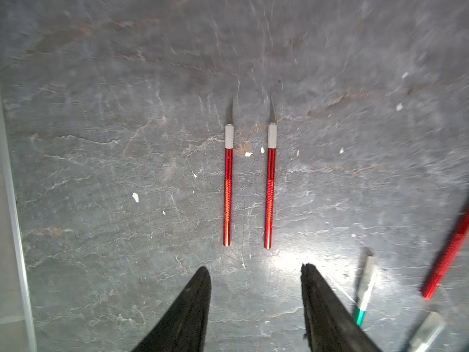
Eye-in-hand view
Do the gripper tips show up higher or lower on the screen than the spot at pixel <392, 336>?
higher
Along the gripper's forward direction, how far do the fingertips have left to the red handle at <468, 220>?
0.073 metres
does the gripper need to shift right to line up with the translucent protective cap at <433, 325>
yes
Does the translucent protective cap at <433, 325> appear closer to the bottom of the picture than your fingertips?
yes
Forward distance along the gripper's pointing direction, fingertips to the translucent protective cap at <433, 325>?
0.047 metres
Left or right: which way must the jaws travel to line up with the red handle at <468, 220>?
right
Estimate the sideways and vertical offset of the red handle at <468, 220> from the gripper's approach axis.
right 0.187 metres, then down 0.029 metres
